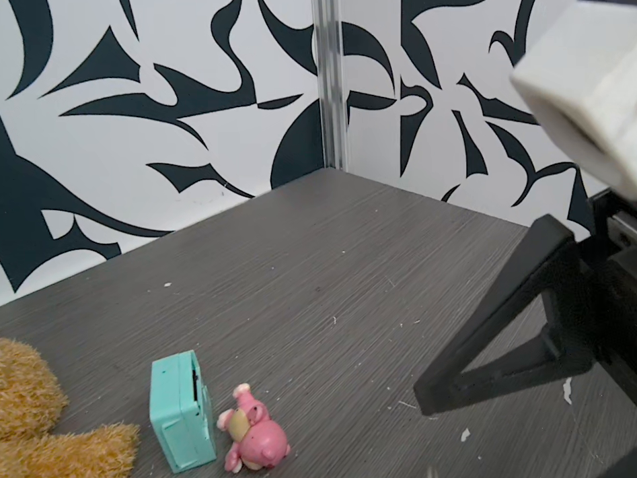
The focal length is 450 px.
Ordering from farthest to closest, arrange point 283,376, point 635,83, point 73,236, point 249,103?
point 249,103 > point 73,236 > point 283,376 > point 635,83

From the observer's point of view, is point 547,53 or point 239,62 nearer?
point 547,53

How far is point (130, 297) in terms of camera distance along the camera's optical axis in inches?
22.79

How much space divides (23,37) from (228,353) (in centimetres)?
39.1

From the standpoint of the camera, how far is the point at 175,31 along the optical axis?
2.262ft

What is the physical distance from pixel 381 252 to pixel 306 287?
4.66 inches

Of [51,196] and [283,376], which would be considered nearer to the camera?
[283,376]

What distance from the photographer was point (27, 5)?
578 millimetres

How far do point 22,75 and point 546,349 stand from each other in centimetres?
61.7

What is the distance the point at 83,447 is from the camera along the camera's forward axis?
0.359m

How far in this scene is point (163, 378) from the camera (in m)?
0.367

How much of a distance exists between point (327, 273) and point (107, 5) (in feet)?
1.302

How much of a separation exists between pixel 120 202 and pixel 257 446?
0.451 metres

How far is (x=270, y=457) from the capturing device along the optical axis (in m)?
0.337

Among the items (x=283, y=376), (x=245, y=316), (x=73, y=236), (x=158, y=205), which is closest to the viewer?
(x=283, y=376)

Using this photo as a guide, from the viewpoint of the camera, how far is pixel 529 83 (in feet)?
0.285

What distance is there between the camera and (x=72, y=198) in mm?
651

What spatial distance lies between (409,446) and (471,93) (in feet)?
1.784

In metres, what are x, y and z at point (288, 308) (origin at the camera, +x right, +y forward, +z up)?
(-0.027, 0.525, -0.073)

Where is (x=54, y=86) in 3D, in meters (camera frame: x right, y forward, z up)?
(-0.287, 0.613, 0.160)

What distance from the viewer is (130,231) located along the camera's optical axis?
2.323ft

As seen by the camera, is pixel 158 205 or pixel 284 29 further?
pixel 284 29

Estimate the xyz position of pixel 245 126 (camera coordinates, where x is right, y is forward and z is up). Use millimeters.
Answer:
(-107, 802, 172)
